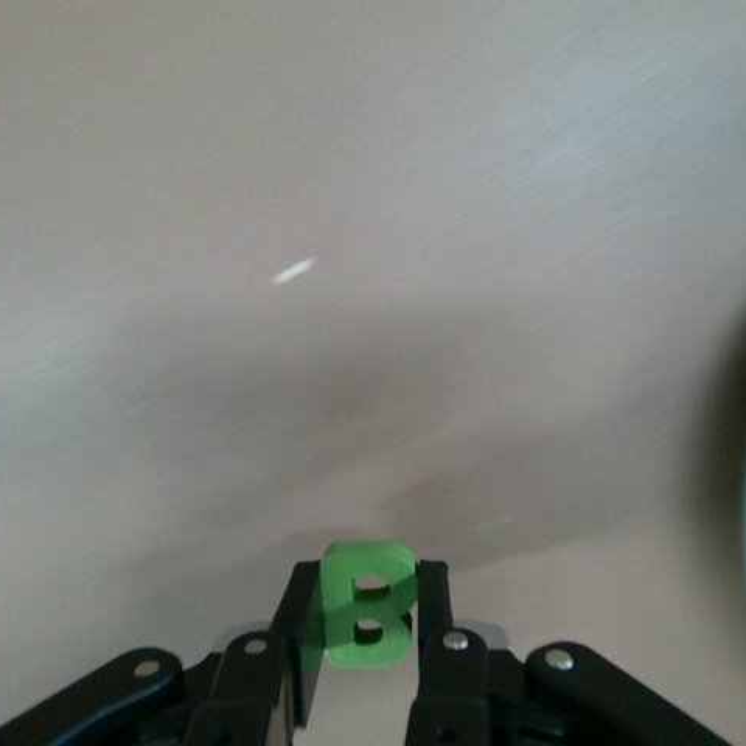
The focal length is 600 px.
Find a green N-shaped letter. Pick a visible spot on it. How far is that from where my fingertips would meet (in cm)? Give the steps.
Where the fingertips would meet: pixel (369, 594), depth ≈ 16.4 cm
Green N-shaped letter: pixel (369, 636), depth ≈ 15.1 cm
Ahead = object depth - fingertip depth = 15.1 - 16.4 = -1.3 cm
Right of the fingertips ≈ 0.1 cm
Down from the fingertips ≈ 0.6 cm
Distance = √(ahead² + right² + down²) = √((-1.3)² + 0.1² + 0.6²) = 1.4 cm
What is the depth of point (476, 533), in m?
0.188
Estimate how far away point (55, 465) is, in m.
0.186
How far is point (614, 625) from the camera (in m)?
0.192
